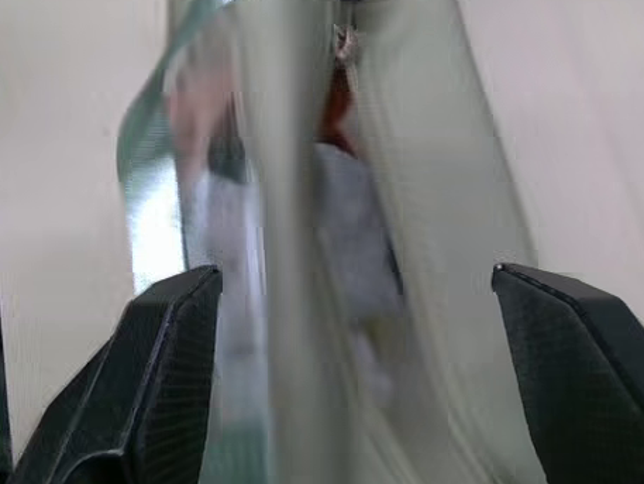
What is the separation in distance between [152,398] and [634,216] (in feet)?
0.876

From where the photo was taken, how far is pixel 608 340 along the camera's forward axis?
0.070 meters

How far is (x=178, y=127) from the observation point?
0.150 m

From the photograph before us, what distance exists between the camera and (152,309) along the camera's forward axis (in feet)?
0.246

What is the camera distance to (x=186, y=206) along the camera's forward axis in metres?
0.145

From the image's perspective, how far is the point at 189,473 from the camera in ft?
0.244

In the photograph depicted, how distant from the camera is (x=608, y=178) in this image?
270 mm

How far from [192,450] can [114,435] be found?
0.78 inches

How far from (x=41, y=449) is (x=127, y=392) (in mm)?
10

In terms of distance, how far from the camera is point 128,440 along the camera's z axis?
0.058 metres

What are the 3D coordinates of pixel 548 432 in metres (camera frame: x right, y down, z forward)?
(0.033, 0.027, 0.080)

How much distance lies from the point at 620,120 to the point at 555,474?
254 millimetres

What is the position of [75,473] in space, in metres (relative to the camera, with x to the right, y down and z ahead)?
(-0.025, 0.024, 0.056)

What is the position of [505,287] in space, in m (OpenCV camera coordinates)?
(0.033, 0.008, 0.100)

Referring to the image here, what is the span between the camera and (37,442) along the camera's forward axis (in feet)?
0.194

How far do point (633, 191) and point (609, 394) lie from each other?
0.240 m

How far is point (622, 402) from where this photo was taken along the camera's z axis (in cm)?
6.5
